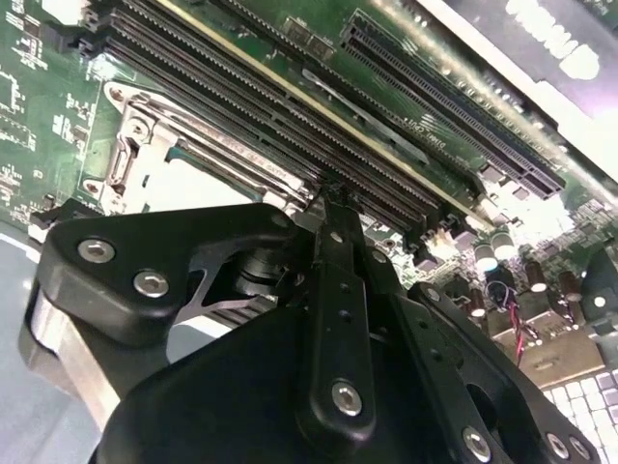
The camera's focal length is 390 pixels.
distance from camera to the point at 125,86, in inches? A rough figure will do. 5 inches
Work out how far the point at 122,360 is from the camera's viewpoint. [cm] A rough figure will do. 7 centimetres
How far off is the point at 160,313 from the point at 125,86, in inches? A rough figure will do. 4 inches
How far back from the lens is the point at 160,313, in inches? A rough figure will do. 3 inches
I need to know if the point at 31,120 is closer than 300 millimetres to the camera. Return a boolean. True
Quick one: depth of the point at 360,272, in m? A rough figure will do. 0.12 metres
